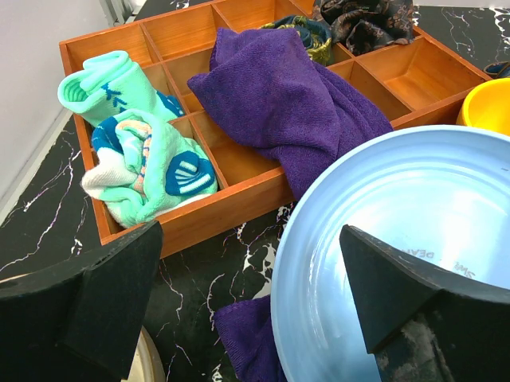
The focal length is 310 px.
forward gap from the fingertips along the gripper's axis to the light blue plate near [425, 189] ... 49 mm
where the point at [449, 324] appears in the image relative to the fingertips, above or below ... Below
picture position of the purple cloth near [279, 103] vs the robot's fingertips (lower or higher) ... Higher
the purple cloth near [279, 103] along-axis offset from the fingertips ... 104 mm
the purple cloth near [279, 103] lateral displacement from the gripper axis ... Right by 17 mm
